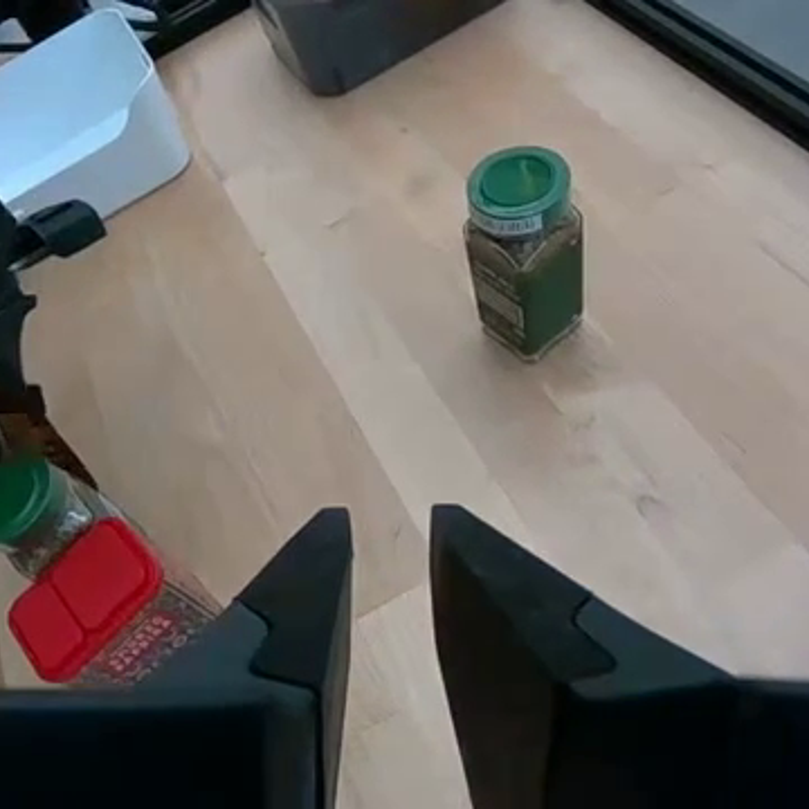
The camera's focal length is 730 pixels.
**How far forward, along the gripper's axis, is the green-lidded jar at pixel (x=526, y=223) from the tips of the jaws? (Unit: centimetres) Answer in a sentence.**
The along-axis distance from the fingertips to the green-lidded jar at pixel (x=526, y=223) works out to 22.3 cm.

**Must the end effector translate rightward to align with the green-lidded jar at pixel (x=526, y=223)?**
yes

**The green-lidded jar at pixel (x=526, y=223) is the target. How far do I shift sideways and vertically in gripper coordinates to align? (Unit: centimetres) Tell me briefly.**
You'd move 7.8 cm to the right and 2.1 cm up.

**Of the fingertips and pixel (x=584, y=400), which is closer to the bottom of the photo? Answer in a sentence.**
The fingertips are nearer the bottom of the photo than pixel (x=584, y=400).

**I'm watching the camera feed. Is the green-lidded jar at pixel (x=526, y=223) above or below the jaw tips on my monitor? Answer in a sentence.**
In the picture, the green-lidded jar at pixel (x=526, y=223) is above the jaw tips.

